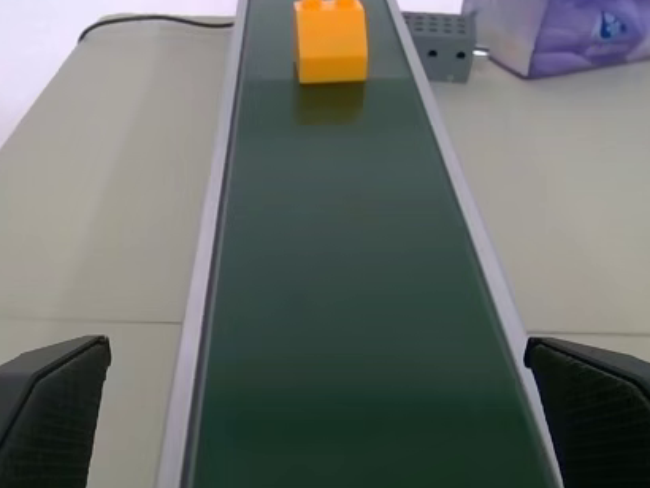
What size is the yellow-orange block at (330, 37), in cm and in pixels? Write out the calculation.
Physical span ≈ 3.0 cm
Opposite edges: (297, 38), (366, 36)
Apparent span = sqrt((366 - 297)^2 + (38 - 36)^2) = 69 px
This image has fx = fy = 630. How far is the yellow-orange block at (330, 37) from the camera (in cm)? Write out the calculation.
Depth = focal length * physical span / apparent span = 630 * 3.0 / 69 = 27.4 cm
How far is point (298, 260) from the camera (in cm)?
18.1
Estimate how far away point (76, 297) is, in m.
0.29
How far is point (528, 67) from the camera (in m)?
0.45
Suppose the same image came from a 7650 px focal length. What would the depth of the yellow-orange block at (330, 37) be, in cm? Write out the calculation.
Depth = focal length * physical span / apparent span = 7650 * 3.0 / 69 = 332.6 cm
